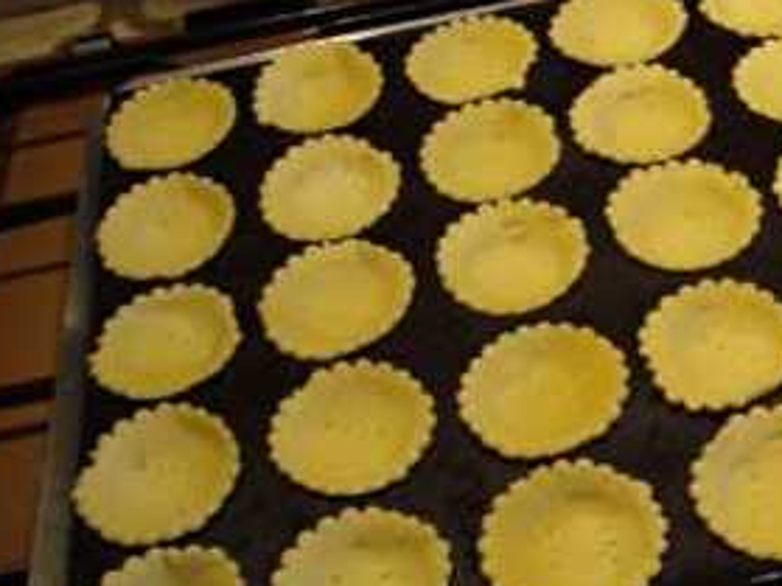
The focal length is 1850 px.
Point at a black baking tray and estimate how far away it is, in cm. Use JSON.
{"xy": [620, 315], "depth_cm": 62.2}
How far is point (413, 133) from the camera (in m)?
0.682
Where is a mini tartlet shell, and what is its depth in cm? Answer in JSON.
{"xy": [573, 542], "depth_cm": 57.6}
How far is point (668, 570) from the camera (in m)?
0.565
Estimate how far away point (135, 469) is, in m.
0.598
